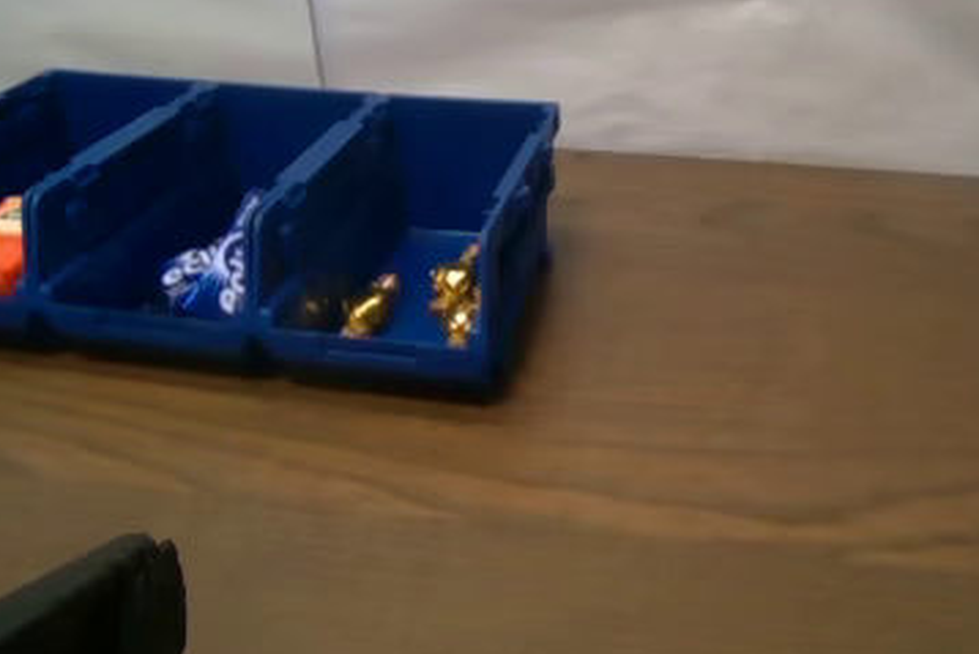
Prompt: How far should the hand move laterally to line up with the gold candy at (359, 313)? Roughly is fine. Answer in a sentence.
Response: I need to move sideways to line up with the gold candy at (359, 313), and the move is 12 centimeters left.

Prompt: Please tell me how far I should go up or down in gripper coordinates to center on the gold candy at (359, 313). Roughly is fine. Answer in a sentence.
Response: In the end effector's frame, the vertical correction needed to align with the gold candy at (359, 313) is 14 centimeters down.

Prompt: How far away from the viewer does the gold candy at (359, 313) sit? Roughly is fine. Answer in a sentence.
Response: The gold candy at (359, 313) sits 42 centimeters from the camera.

